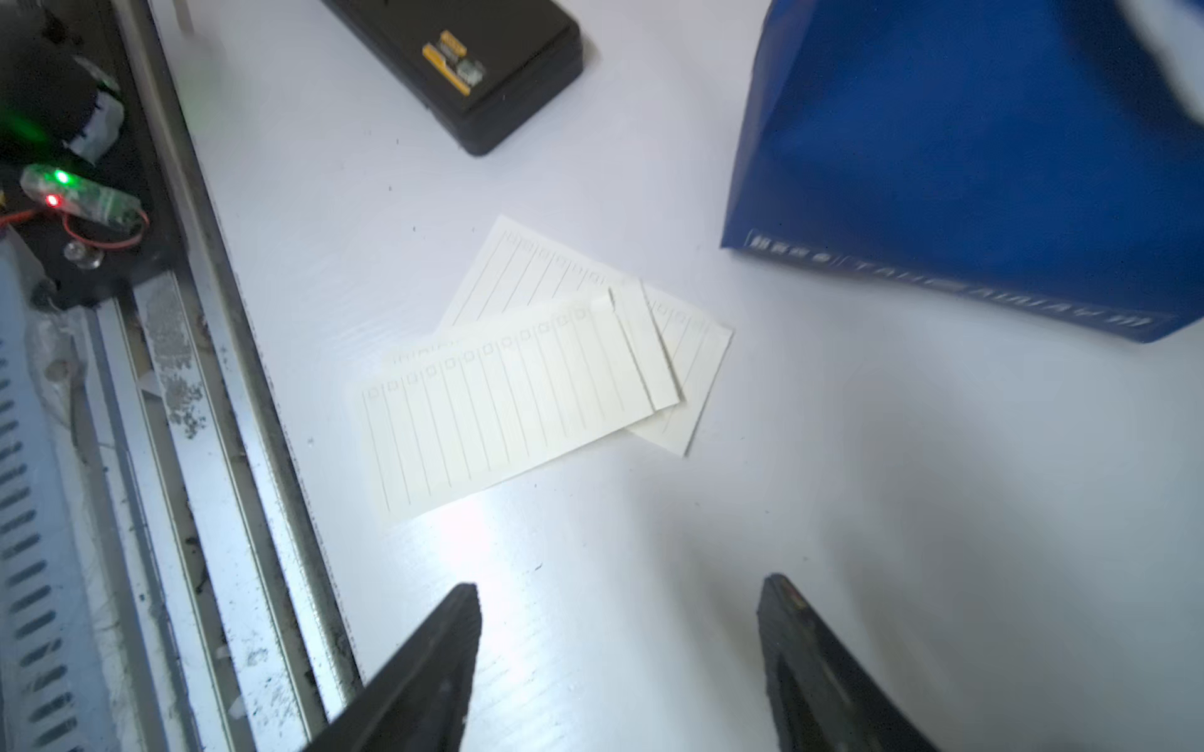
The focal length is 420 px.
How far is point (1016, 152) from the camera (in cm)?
12.6
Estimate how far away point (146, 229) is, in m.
0.22
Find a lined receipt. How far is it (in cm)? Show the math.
Position in the image: (503, 395)
Edge pixels: (364, 451), (627, 345)
Size in the image = √((627 − 364)² + (451 − 345)²) = 284 px
Real size ≈ 13.7 cm
Depth = focal length × real size ÷ size in the image = 420 × 13.7 ÷ 284 = 20.3 cm
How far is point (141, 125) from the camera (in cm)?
23.4
